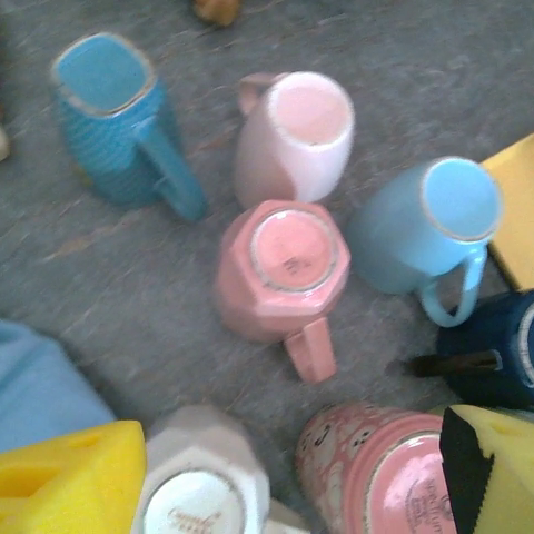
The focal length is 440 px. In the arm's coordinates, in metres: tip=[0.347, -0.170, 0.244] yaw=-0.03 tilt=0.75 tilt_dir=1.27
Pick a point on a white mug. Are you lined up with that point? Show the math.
White mug: pixel (197, 490)
Where the gripper would land if lowered vertically: (217, 398)
Offset right in the image ≈ -0.015 m
Offset up in the image ≈ -0.035 m
Image right, in the arm's axes = (cos(yaw), sin(yaw)) = (cos(-0.03), sin(-0.03)) = (1.000, -0.030)
Image up, in the arm's axes = (-sin(yaw), cos(yaw)) = (0.030, 1.000)
Move = offset right × image right + offset up × image up = -0.015 × (1.000, -0.030) + (-0.035) × (0.030, 1.000) = (-0.016, -0.035) m
New position = tip + move = (0.347, -0.170) + (-0.016, -0.035) = (0.331, -0.205) m
Length of the move = √((-0.016)² + (-0.035)²) = 0.038 m
Lined up (within 0.02 m)? 0.038 ≥ 0.02, so no
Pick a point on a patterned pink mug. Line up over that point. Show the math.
Patterned pink mug: pixel (364, 468)
Where the gripper would land if lowered vertically: (217, 398)
Offset right in the image ≈ 0.063 m
Offset up in the image ≈ -0.029 m
Image right, in the arm's axes = (cos(yaw), sin(yaw)) = (cos(-0.03), sin(-0.03)) = (1.000, -0.030)
Image up, in the arm's axes = (-sin(yaw), cos(yaw)) = (0.030, 1.000)
Move = offset right × image right + offset up × image up = 0.063 × (1.000, -0.030) + (-0.029) × (0.030, 1.000) = (0.062, -0.031) m
New position = tip + move = (0.347, -0.170) + (0.062, -0.031) = (0.409, -0.201) m
Length of the move = √(0.062² + (-0.031)²) = 0.069 m
Lined up already (within 0.02 m)? 0.069 ≥ 0.02, so no
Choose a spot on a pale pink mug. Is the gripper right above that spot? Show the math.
Pale pink mug: pixel (297, 134)
Where the gripper would land if lowered vertically: (217, 398)
Offset right in the image ≈ 0.034 m
Offset up in the image ≈ 0.152 m
Image right, in the arm's axes = (cos(yaw), sin(yaw)) = (cos(-0.03), sin(-0.03)) = (1.000, -0.030)
Image up, in the arm's axes = (-sin(yaw), cos(yaw)) = (0.030, 1.000)
Move = offset right × image right + offset up × image up = 0.034 × (1.000, -0.030) + 0.152 × (0.030, 1.000) = (0.039, 0.151) m
New position = tip + move = (0.347, -0.170) + (0.039, 0.151) = (0.386, -0.019) m
Length of the move = √(0.039² + 0.151²) = 0.156 m
Lined up (within 0.02 m)? 0.156 ≥ 0.02, so no
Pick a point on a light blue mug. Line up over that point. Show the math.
Light blue mug: pixel (431, 223)
Where the gripper would land if lowered vertically: (217, 398)
Offset right in the image ≈ 0.114 m
Offset up in the image ≈ 0.101 m
Image right, in the arm's axes = (cos(yaw), sin(yaw)) = (cos(-0.03), sin(-0.03)) = (1.000, -0.030)
Image up, in the arm's axes = (-sin(yaw), cos(yaw)) = (0.030, 1.000)
Move = offset right × image right + offset up × image up = 0.114 × (1.000, -0.030) + 0.101 × (0.030, 1.000) = (0.117, 0.098) m
New position = tip + move = (0.347, -0.170) + (0.117, 0.098) = (0.464, -0.072) m
Length of the move = √(0.117² + 0.098²) = 0.153 m
Lined up already (within 0.02 m)? 0.153 ≥ 0.02, so no
